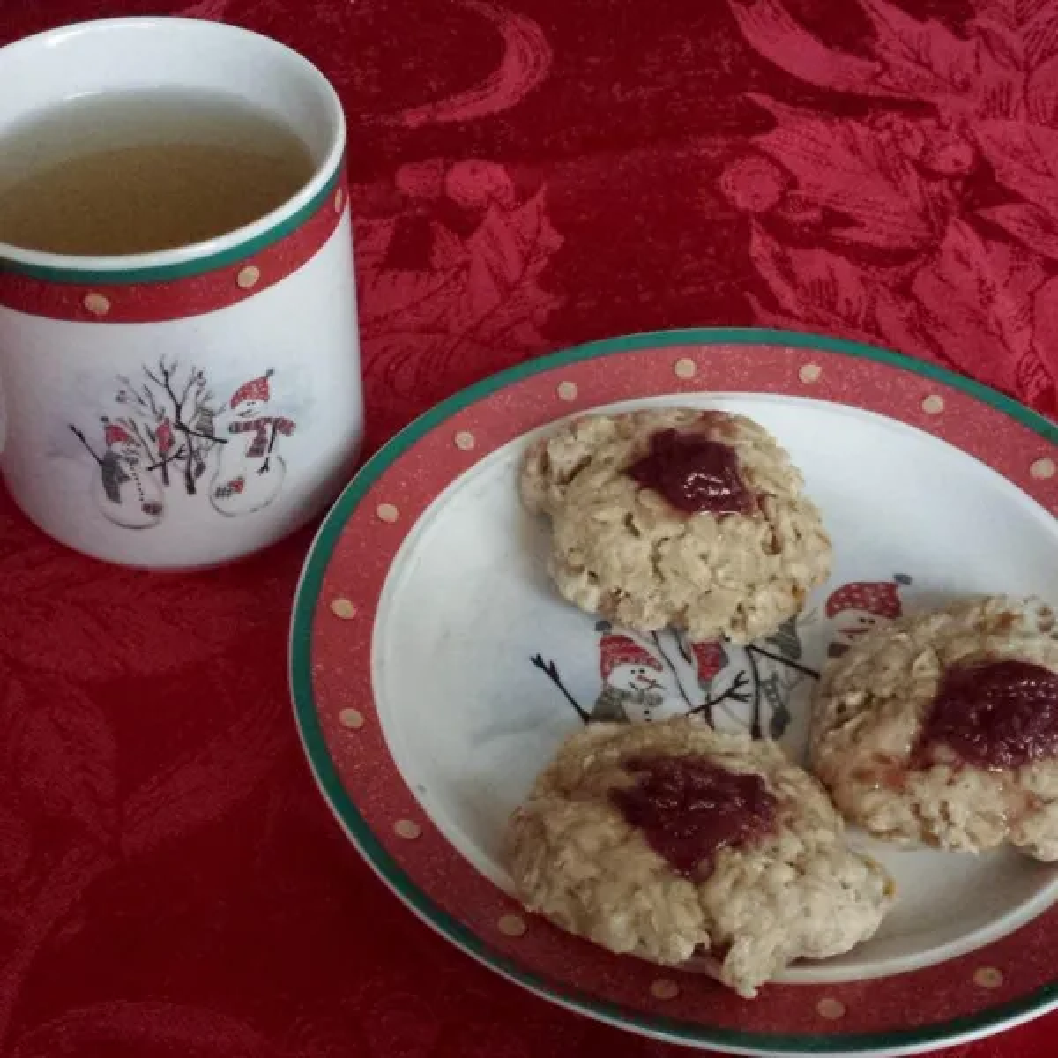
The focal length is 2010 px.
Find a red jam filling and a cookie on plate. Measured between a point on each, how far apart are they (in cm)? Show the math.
Red jam filling: pixel (693, 810), depth ≈ 36.7 cm
Cookie on plate: pixel (693, 852), depth ≈ 36.3 cm
Offset in the image plane ≈ 0.7 cm
Depth offset = 36.7 - 36.3 = 0.4 cm
Straight-line distance = √(offset in the image plane² + depth offset²) = √(0.7² + 0.4²) = 0.8 cm
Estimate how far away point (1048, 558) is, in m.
0.43
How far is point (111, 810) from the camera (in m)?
0.40
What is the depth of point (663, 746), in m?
0.39
